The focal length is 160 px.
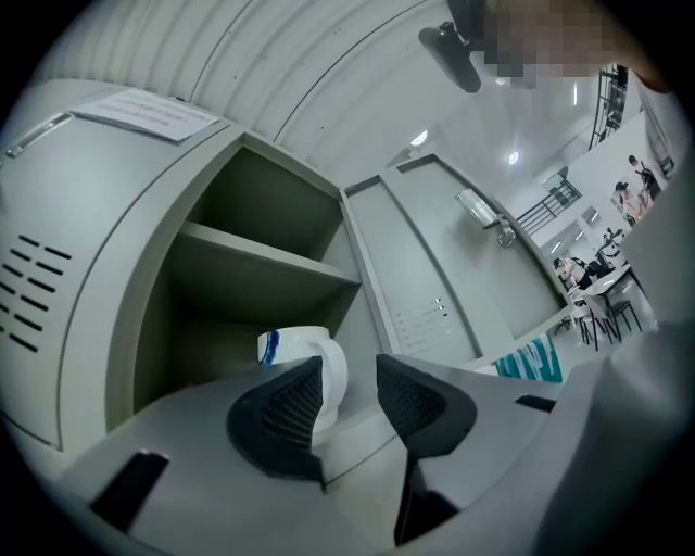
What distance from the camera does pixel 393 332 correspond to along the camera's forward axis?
202 mm

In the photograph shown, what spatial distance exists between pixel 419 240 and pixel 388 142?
1297 millimetres

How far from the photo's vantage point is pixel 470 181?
0.245 meters

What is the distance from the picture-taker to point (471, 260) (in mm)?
209

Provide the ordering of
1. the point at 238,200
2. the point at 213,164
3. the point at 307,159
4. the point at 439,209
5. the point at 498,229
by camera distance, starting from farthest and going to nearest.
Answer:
1. the point at 307,159
2. the point at 238,200
3. the point at 439,209
4. the point at 498,229
5. the point at 213,164

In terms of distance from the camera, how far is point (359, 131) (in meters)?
1.035

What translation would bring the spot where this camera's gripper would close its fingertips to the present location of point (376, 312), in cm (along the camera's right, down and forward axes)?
(3.1, -0.4, 12.0)

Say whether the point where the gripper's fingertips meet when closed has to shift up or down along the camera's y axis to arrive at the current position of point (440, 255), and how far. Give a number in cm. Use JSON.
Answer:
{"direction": "up", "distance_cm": 8.5}

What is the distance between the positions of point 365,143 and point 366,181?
1.135 m

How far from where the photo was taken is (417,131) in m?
0.918

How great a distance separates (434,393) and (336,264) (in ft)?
1.163

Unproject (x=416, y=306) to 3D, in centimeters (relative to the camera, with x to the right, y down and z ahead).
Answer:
(9.2, 4.0, 21.3)

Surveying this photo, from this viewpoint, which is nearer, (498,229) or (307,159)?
(498,229)

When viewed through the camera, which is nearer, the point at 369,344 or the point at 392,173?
the point at 369,344

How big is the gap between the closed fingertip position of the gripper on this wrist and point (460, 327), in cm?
14.6

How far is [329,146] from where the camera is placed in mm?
1111

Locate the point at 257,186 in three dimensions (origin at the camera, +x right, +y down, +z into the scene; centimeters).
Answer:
(-19.4, -19.5, 29.7)

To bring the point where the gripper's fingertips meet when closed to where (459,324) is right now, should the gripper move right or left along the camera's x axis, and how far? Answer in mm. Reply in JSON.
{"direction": "right", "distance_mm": 130}

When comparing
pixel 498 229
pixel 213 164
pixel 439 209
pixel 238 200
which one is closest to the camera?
pixel 213 164

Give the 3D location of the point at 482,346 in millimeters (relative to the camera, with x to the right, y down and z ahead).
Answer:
(155, 81, 151)

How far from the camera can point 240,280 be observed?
0.724 ft

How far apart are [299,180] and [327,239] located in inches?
6.67

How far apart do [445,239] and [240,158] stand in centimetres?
39.3

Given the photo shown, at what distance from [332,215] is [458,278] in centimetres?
33.0

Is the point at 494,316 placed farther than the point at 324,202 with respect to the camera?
No

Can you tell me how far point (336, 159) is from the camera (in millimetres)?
1210

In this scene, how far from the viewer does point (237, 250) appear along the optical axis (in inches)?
6.71
